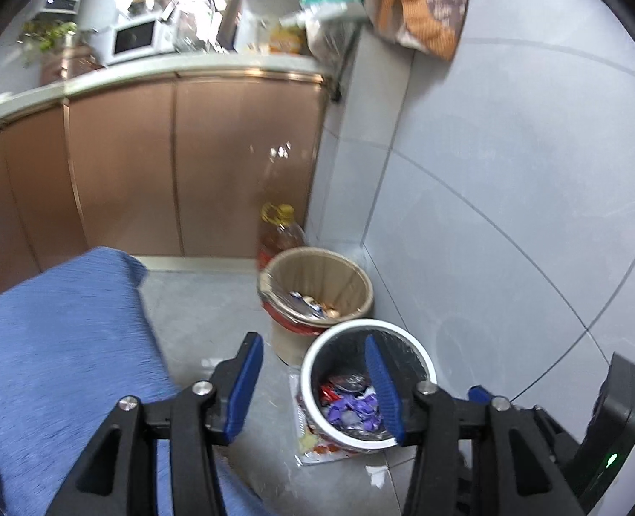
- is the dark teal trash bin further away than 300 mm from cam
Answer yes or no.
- Not in this picture
- What is the depth value of the point at (157, 383)? No need to be exact.
- About 194 mm
- Say whether the point at (403, 476) is located less than 1100 mm from the camera that shot this. Answer yes or no.
- Yes
- Locate a yellow-capped oil bottle and estimate the distance from the camera (millimetres).
- (280, 229), 797 mm
- How far does the point at (154, 165) sit from the beige-lined bin at (344, 276)? No need to be exact.
- About 686 mm
